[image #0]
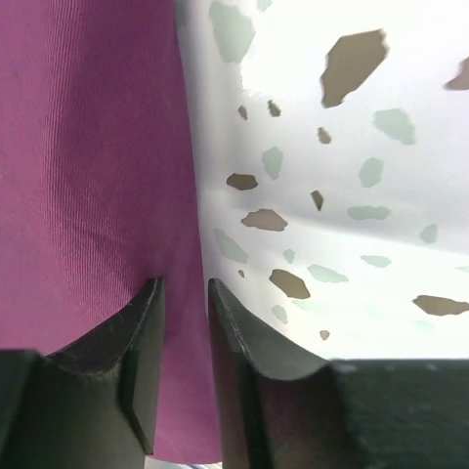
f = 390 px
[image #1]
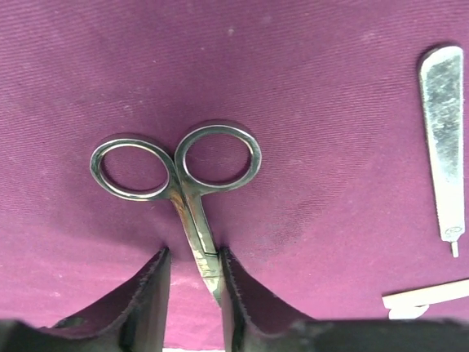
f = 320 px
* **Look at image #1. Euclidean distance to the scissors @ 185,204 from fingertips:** 4 centimeters
